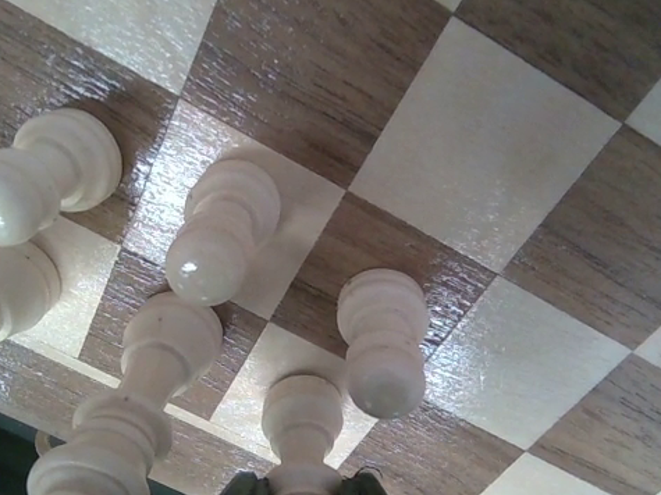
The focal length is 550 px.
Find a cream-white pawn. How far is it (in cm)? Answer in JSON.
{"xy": [86, 485], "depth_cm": 6.6}
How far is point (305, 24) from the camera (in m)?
0.079
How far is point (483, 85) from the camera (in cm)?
8.1
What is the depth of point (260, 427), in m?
0.111
